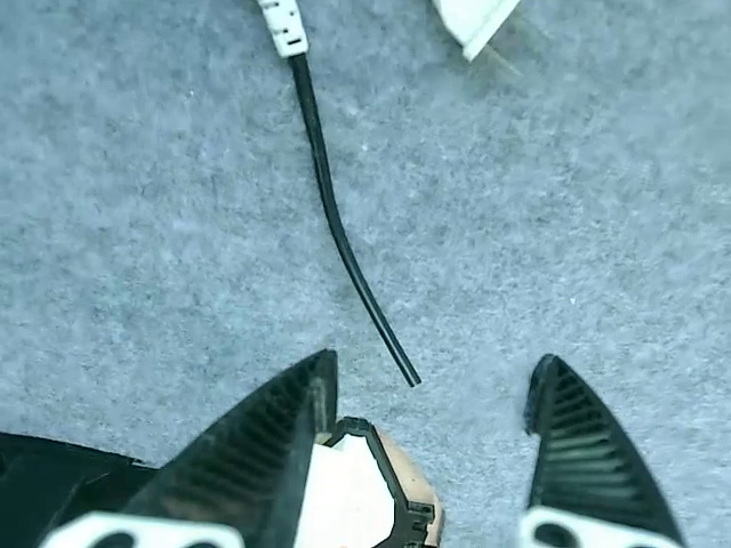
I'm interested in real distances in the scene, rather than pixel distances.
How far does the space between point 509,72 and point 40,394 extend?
24.0 cm

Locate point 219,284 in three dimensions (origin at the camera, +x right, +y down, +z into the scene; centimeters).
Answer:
(-6.3, 0.4, 20.3)

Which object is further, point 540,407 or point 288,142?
point 288,142

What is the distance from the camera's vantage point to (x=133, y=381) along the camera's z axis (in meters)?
0.229

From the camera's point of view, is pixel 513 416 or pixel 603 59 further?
pixel 513 416

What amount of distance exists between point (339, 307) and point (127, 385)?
10.5 centimetres

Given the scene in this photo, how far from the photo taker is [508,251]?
0.632ft

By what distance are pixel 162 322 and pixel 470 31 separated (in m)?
0.160

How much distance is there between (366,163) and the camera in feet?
0.583

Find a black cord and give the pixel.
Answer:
(332, 217)

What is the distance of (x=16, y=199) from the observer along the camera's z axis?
189mm

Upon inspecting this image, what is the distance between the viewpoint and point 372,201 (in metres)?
0.184

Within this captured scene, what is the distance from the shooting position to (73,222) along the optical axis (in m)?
0.193

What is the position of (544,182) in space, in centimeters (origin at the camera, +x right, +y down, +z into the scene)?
(5.8, -3.2, 17.9)

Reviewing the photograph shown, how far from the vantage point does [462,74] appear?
0.536 ft

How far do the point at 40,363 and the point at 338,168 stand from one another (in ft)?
0.531

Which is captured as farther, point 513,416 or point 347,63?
point 513,416

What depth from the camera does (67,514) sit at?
232 mm
